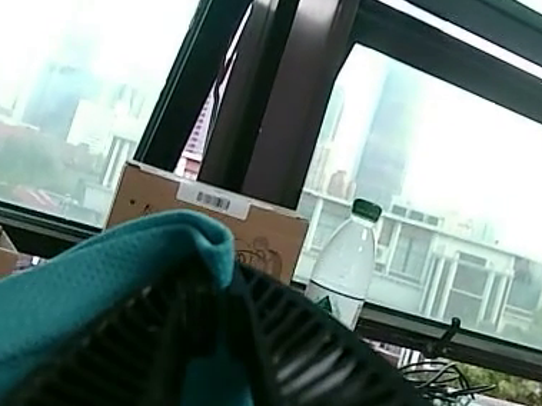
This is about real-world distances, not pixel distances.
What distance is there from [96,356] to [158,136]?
27.71 inches

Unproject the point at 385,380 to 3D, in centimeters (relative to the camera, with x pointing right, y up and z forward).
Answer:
(1.7, -2.6, 9.7)

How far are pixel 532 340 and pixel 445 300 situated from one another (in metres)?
0.187

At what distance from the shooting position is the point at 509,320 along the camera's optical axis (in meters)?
1.042

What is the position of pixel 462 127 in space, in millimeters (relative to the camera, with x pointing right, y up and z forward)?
(282, 111, 946)

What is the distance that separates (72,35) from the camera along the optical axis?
2.536 ft

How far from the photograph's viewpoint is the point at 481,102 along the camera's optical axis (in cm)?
94.6

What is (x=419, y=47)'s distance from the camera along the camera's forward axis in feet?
2.778

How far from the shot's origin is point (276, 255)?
598 millimetres

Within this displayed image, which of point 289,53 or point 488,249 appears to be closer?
point 289,53

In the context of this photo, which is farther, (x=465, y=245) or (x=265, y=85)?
(x=465, y=245)

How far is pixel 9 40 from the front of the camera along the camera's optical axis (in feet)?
2.479

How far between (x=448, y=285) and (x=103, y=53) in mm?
605

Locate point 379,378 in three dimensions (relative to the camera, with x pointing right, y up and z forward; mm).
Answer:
(16, -26, 98)

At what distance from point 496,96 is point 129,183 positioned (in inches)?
22.43

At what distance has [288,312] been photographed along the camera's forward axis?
4.48 inches

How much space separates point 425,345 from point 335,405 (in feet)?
3.007

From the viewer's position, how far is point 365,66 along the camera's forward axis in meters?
0.878

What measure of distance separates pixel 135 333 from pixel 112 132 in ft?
2.393

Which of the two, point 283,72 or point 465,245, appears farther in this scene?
point 465,245

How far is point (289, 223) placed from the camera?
59.7cm
